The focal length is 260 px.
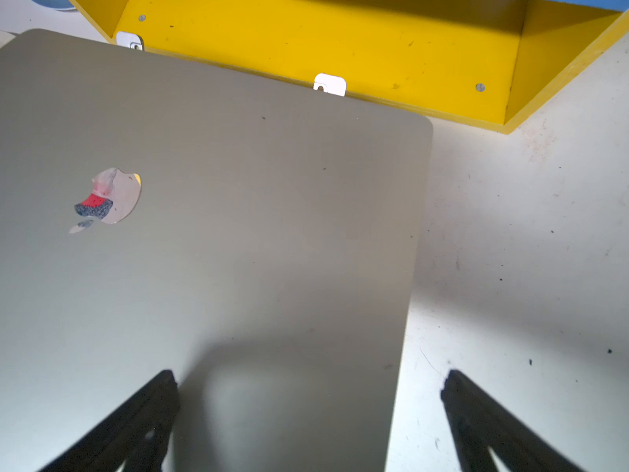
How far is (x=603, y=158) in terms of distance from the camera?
27.9 cm

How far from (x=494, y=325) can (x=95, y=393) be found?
30.7cm

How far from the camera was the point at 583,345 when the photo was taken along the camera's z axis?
0.253 metres

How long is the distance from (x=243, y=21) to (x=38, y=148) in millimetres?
278

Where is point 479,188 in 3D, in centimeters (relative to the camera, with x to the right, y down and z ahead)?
(17.4, -4.6, 28.4)

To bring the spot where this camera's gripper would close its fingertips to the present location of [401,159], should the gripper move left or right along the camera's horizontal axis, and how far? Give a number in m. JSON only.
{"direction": "right", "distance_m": 0.049}

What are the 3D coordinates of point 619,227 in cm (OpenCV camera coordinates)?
(30.1, -0.7, 26.7)

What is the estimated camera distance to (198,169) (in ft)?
0.476

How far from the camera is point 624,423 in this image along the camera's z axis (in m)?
0.241

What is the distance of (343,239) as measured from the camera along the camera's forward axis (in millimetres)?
131

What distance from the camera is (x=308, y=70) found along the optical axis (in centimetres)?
31.2

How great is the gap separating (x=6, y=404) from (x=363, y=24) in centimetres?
40.5

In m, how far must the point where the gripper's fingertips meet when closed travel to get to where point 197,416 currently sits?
0.049

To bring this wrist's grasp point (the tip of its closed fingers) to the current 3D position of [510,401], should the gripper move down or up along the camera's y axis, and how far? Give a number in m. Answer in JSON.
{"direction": "down", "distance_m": 0.093}

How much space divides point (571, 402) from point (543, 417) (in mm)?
28

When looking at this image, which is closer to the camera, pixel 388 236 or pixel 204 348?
pixel 204 348

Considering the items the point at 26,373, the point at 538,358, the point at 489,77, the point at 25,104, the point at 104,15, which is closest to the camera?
the point at 26,373

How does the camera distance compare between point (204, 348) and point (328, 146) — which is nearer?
point (204, 348)

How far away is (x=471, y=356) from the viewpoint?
258 mm

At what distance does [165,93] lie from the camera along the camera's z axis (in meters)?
0.164

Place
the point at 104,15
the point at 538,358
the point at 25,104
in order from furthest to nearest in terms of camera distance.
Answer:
the point at 104,15 → the point at 538,358 → the point at 25,104

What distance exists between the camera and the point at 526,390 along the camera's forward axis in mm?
250

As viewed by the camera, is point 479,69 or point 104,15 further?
point 104,15

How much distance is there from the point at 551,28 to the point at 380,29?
0.529 ft

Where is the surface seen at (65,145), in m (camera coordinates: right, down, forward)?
(-0.147, -0.050, 0.153)

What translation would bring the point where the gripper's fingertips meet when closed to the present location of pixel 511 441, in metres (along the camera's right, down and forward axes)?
(0.048, -0.004, -0.031)

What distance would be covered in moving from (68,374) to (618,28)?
347mm
